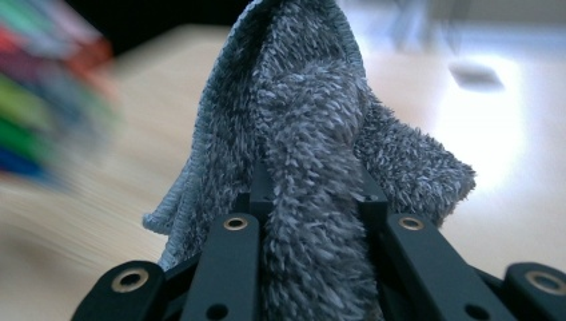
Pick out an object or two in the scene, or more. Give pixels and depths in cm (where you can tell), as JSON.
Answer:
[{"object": "cube", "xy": [47, 100]}, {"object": "cloth", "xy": [314, 134], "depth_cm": 8.7}]

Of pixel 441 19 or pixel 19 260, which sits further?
pixel 441 19

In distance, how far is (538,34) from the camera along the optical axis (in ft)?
3.838

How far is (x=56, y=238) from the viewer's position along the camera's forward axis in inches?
9.81

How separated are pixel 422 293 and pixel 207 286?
0.128 ft

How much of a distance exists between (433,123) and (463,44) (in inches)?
51.46

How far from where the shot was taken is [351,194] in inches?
3.09

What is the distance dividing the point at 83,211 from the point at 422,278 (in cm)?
30.4

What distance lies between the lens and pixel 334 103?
0.094 meters

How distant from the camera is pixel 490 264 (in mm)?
183

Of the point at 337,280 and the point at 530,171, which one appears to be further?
the point at 530,171

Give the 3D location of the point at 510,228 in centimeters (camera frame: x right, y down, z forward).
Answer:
(15.9, 4.7, 20.1)

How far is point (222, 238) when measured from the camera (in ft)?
0.216

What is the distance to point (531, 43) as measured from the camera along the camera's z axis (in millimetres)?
1198

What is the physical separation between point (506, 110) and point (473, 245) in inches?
7.47

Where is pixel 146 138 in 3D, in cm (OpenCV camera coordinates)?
(-16.8, -2.7, 35.7)

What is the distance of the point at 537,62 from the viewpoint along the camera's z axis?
375mm

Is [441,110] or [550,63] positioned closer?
[441,110]
